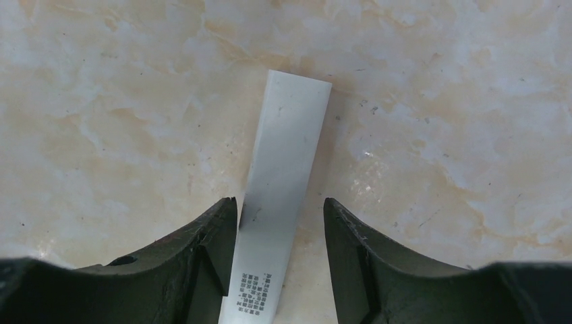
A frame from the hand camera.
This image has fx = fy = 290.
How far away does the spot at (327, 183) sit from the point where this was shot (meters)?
0.164 meters or so.
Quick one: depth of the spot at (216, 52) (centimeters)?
I'd say 15.0 centimeters.
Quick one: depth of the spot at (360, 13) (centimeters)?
Around 14.2 centimeters.
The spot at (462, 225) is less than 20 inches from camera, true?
yes
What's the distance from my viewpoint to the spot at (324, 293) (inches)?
Roughly 7.2 inches.
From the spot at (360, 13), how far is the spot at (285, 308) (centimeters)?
Straight line: 17.6 centimeters.
